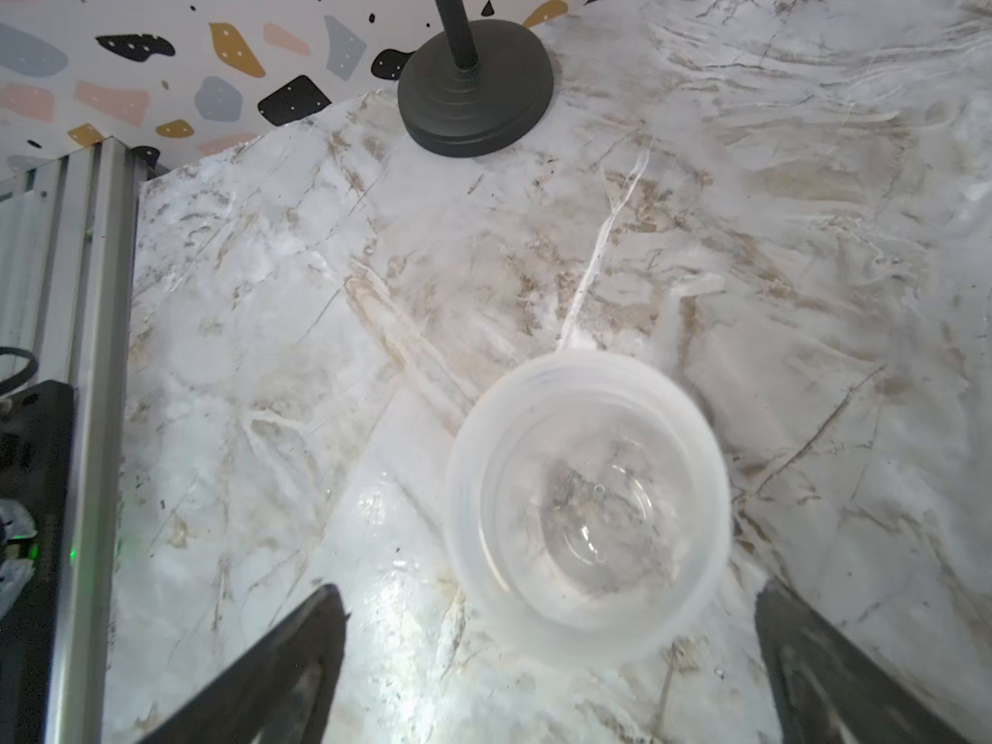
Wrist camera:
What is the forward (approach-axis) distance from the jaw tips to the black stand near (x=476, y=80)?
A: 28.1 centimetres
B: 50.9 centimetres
A: 28.1 centimetres
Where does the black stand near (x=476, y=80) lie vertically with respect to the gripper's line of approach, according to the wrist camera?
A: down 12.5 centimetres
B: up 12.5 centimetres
B: up 12.5 centimetres
